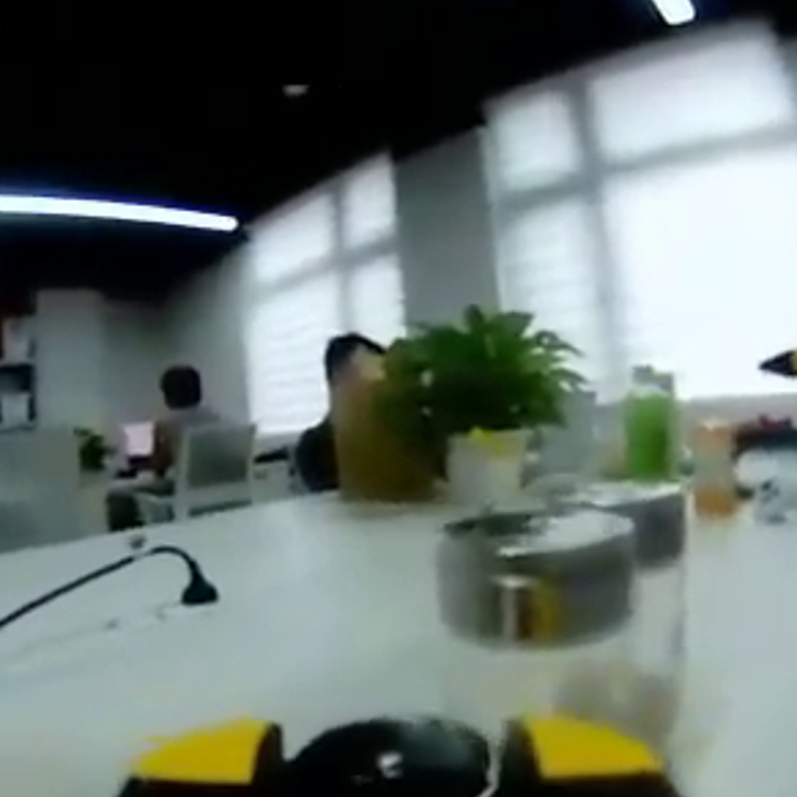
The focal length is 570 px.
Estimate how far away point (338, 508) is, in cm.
115.8
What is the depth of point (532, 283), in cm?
268.5
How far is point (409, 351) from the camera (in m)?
1.030
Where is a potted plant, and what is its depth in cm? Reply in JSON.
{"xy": [477, 382], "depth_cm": 98.0}
